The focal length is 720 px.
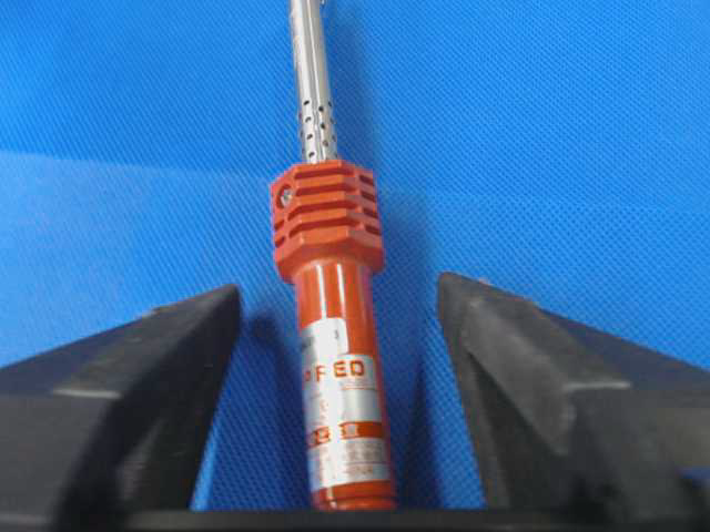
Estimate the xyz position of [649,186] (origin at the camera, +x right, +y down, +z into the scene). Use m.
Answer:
(0.061, -0.018, 0.146)

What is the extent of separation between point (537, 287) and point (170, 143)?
8.9cm

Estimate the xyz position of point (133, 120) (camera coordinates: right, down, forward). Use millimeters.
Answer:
(-52, -37, 173)

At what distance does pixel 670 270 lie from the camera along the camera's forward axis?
0.14m

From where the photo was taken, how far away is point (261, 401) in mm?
137

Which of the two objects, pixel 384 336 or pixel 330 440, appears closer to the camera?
pixel 330 440

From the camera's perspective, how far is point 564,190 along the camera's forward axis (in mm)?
148

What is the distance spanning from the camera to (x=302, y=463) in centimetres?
13.1

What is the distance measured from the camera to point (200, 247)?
0.15 meters

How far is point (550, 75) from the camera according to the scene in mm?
161

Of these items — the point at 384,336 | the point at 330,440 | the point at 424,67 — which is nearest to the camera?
the point at 330,440

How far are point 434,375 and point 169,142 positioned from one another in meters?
0.08

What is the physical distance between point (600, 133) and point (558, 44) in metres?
0.03

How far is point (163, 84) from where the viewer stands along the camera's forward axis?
0.18m

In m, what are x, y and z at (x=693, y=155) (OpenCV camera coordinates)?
(0.071, -0.025, 0.148)

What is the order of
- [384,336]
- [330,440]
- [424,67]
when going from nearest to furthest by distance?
[330,440] < [384,336] < [424,67]

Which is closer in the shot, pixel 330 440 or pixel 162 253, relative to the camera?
pixel 330 440

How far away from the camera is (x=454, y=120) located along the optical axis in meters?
0.16

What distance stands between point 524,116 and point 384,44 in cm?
3.9

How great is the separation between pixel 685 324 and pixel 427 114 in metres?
0.07

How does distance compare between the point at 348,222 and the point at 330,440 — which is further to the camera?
the point at 348,222

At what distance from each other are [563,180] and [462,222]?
0.075 ft

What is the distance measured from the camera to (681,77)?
0.513ft
